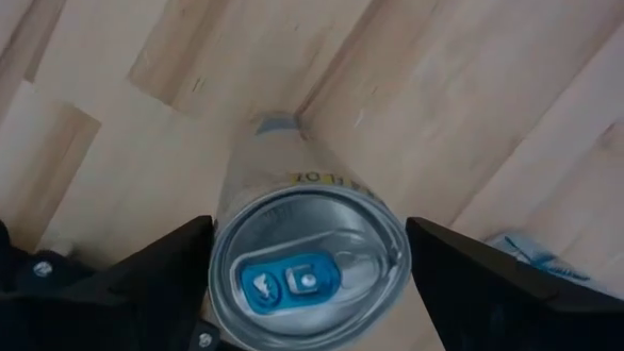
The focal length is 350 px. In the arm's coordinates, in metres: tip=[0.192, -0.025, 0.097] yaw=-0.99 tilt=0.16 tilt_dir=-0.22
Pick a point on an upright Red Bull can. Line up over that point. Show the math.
Upright Red Bull can: pixel (305, 283)
Spot straight below the gripper: (317, 234)
Offset right in the picture ~ -0.008 m
Offset up in the picture ~ 0.000 m
Picture right, in the arm's axes = (cos(yaw), sin(yaw)) = (cos(-0.99), sin(-0.99)) = (0.549, -0.836)
Picture up, in the arm's axes = (-sin(yaw), cos(yaw)) = (0.836, 0.549)
Move = offset right * picture right + offset up * picture up = -0.008 * (0.549, -0.836) + 0.000 * (0.836, 0.549) = (-0.004, 0.007) m
Target = tip + move = (0.192, -0.025) + (-0.004, 0.007) = (0.188, -0.018) m
Distance to move = sqrt((-0.004)**2 + 0.007**2) = 0.008 m
Already lined up (within 0.02 m)? 0.008 < 0.02, so yes
